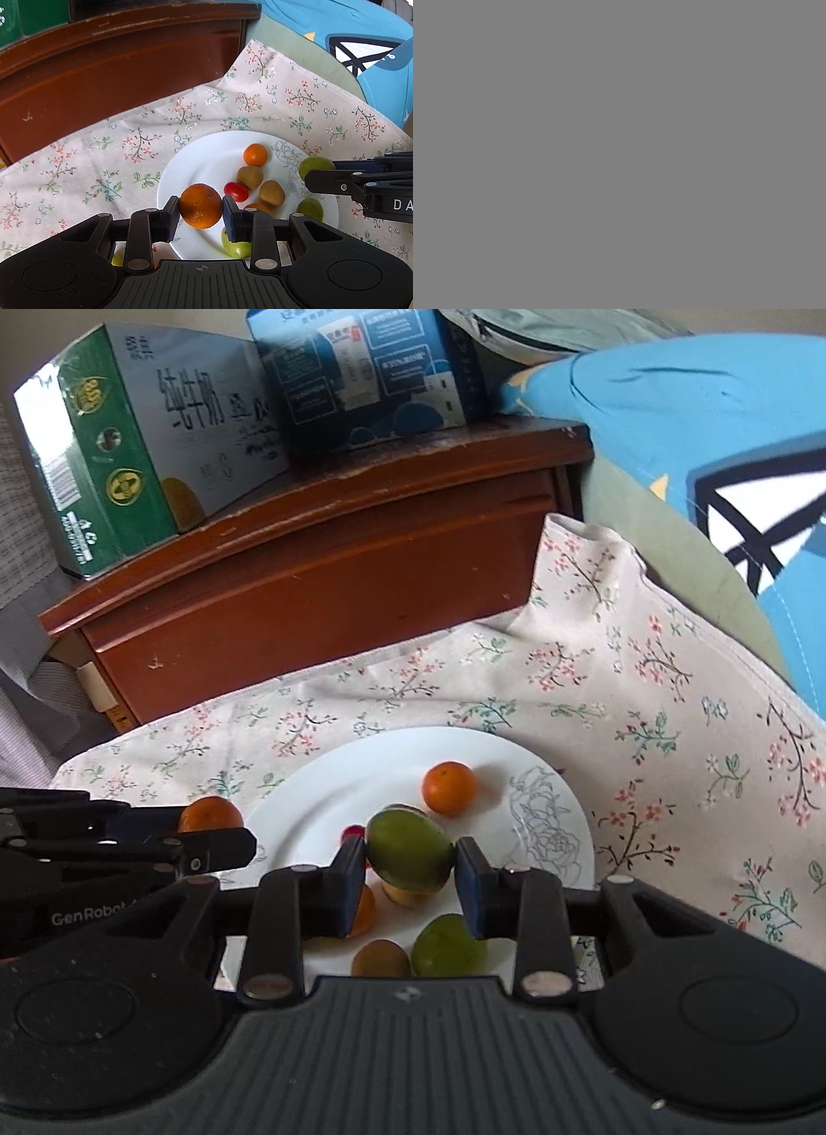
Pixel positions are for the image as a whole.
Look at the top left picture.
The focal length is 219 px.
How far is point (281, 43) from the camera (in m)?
0.322
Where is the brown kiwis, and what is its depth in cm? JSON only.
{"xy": [250, 176], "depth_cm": 22.6}
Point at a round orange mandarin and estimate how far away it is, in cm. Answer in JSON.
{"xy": [201, 205], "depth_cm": 13.8}
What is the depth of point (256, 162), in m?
0.248
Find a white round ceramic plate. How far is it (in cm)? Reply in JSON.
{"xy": [202, 157], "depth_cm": 26.3}
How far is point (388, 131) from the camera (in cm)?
22.3
